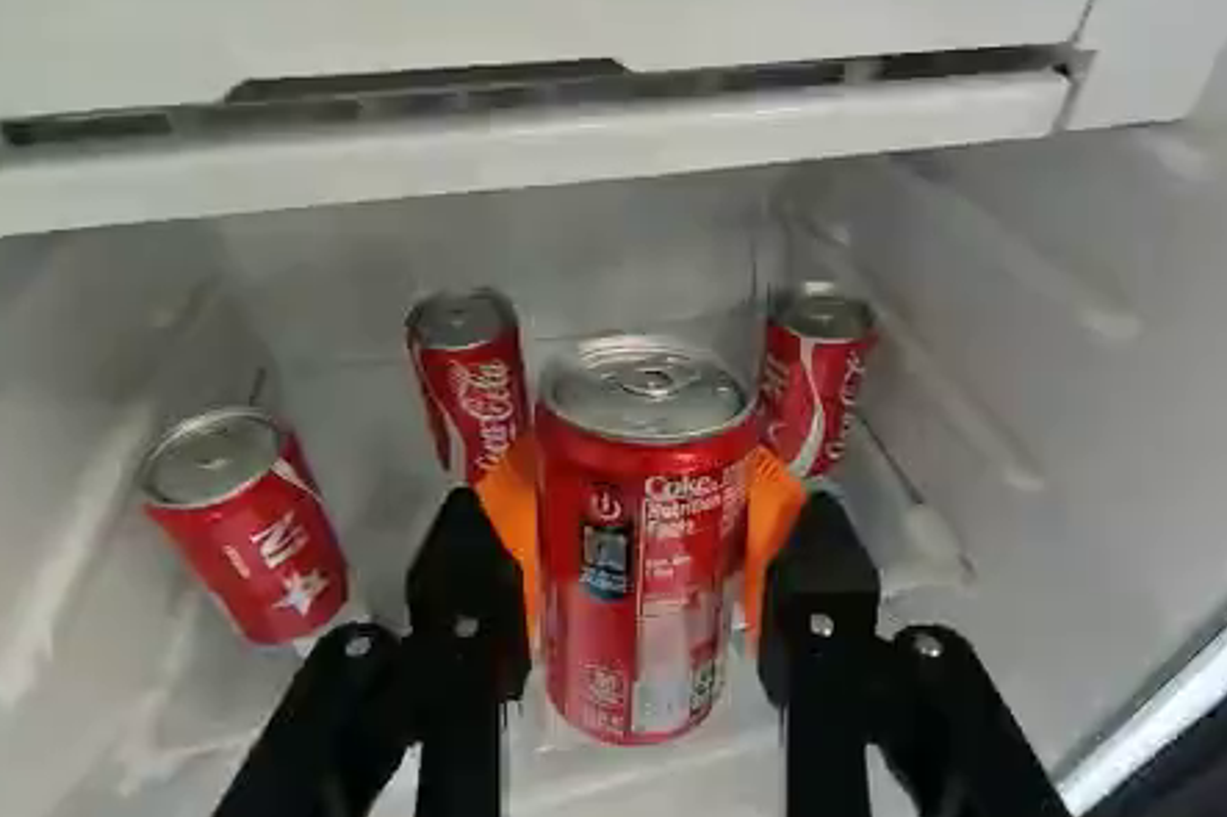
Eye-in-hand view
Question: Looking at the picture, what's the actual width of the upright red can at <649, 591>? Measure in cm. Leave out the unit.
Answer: 5.0

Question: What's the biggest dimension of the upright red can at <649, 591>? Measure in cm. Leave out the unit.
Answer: 10.9

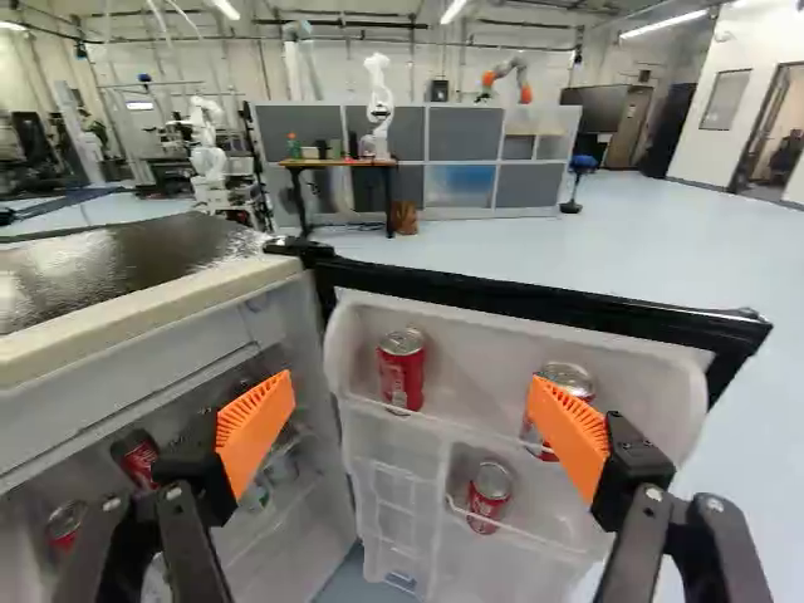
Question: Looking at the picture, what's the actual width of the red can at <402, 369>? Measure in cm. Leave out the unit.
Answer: 5.4

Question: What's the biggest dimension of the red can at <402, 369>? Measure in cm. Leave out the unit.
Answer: 9.7

